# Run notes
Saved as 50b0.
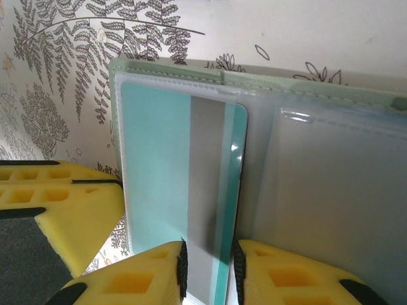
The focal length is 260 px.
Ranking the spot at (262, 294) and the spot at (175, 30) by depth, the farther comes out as the spot at (175, 30).
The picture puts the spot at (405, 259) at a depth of 60 mm.
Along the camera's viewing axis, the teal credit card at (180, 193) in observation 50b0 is 99 mm out.
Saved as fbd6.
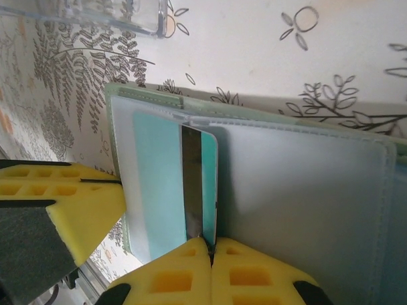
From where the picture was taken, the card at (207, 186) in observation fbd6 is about 87 mm away.
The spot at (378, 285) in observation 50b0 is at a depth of 66 mm.
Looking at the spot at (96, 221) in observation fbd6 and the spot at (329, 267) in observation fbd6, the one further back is the spot at (96, 221) in observation fbd6.
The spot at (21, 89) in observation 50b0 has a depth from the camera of 190 mm.
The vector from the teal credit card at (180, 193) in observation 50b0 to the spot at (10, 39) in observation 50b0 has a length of 172 mm.
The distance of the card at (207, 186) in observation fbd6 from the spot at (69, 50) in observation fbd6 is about 131 mm.
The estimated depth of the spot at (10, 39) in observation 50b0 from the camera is 178 mm.
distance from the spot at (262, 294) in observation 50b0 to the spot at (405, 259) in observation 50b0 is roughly 35 mm
